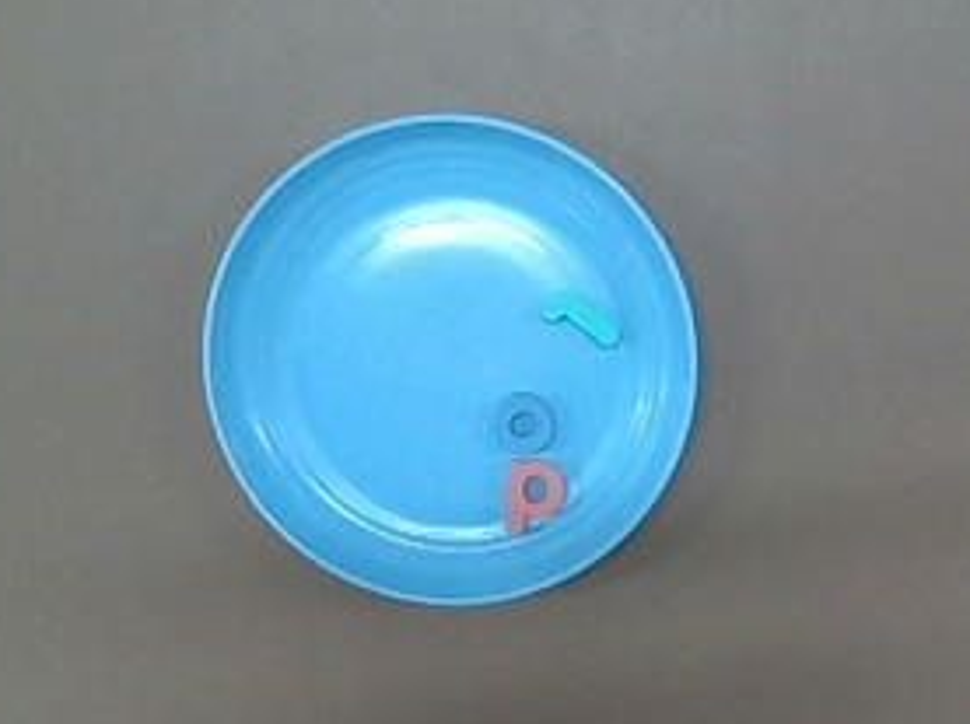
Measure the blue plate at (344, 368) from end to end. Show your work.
True size ~ 19.8 cm
Edge pixels: (204, 362), (698, 362)
Size in pixels = 698 - 204 = 494 px
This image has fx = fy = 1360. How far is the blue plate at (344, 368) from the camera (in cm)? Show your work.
Distance = focal length * true size / size in pixels = 1360 * 19.8 / 494 = 54.5 cm
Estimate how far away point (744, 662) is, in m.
0.596
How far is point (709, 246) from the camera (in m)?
0.563
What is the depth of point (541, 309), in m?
0.560
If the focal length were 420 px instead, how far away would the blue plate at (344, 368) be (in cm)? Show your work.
Distance = focal length * true size / size in pixels = 420 * 19.8 / 494 = 16.8 cm
